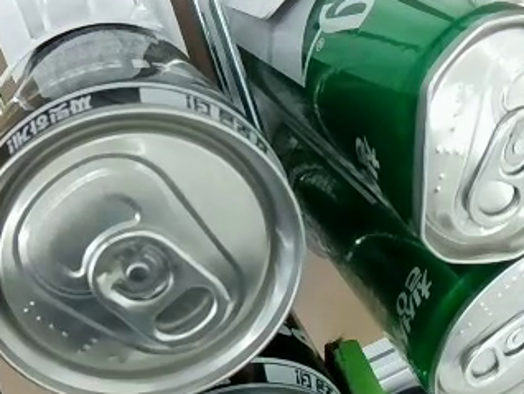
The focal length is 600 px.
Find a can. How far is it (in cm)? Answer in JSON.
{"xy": [135, 246], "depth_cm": 9.0}
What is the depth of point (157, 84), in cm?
8.8
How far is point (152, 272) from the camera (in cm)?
9.2
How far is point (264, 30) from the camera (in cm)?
16.9
